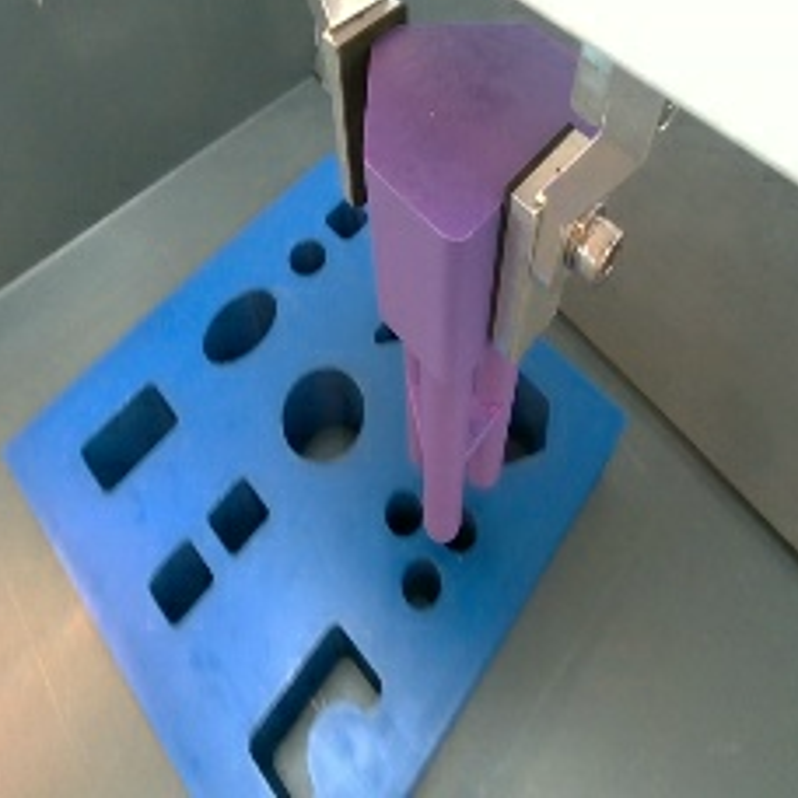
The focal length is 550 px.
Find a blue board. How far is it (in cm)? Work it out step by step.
Position in the image: (229, 495)
Endpoints: (134, 330), (478, 674)
Size in the image = sqrt((478 - 134)^2 + (674 - 330)^2) = 486 px
True size: about 22.7 cm
Distance from the camera = focal length * true size / size in the image = 550 * 22.7 / 486 = 25.7 cm
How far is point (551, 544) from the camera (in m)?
0.255
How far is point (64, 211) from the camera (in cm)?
38.7
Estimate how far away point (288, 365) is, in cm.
29.6
